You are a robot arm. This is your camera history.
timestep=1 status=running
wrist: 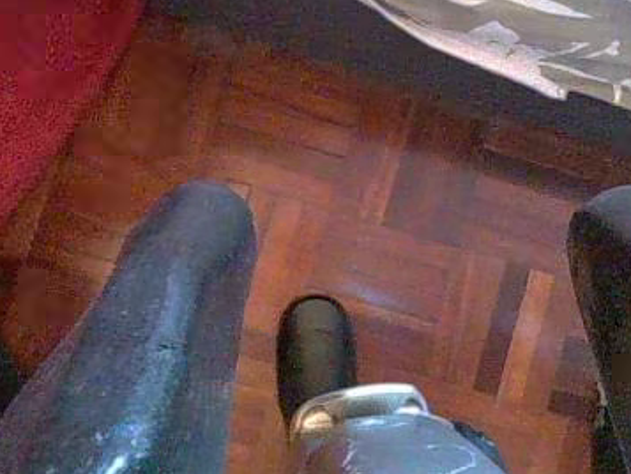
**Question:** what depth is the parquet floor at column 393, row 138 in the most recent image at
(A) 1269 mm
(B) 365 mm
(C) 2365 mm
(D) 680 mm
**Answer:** (D)

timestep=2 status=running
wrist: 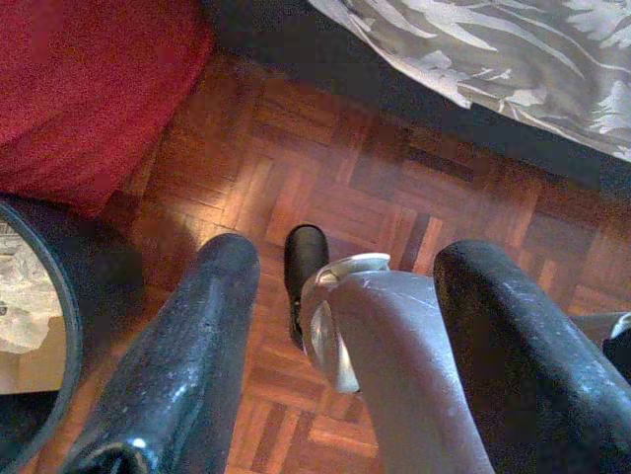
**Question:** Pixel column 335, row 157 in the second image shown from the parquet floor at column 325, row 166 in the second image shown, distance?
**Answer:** 23 mm

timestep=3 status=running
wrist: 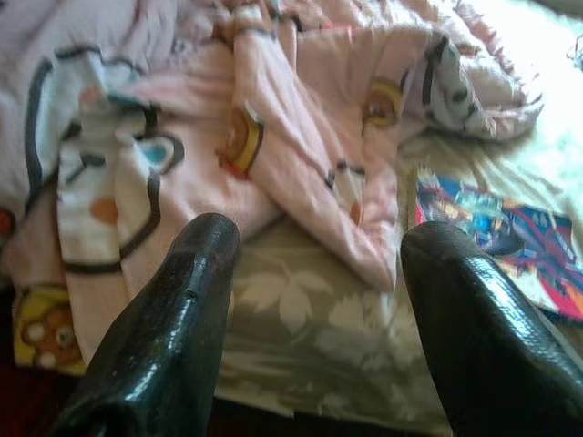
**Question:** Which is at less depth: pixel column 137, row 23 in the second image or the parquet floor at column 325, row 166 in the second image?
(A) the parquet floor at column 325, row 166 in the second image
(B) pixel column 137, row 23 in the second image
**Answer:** (B)

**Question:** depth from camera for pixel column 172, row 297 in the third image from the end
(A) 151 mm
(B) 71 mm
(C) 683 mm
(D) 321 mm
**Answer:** (B)

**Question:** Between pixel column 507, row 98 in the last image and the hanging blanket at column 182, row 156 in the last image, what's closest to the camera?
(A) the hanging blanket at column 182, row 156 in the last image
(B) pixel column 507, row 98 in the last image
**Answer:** (A)

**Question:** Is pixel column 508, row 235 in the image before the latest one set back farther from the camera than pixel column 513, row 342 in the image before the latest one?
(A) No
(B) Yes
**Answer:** (B)

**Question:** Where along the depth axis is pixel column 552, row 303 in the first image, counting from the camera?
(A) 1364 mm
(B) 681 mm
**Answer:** (B)

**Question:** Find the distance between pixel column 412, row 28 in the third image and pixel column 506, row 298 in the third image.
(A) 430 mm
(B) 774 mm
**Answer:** (A)

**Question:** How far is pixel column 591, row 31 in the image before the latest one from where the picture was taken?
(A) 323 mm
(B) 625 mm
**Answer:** (A)

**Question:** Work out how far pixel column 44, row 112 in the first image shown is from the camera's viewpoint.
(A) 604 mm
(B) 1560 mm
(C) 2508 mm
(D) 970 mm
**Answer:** (A)

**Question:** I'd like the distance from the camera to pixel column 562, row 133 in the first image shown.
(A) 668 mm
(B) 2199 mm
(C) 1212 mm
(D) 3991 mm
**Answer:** (A)

